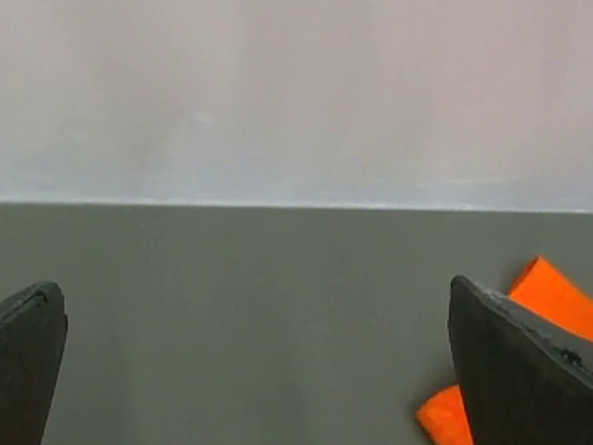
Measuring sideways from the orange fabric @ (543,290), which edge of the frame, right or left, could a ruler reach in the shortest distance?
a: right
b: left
a
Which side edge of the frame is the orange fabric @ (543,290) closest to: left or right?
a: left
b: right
b
